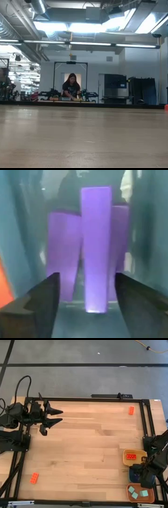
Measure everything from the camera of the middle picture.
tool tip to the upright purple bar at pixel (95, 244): 0.04m
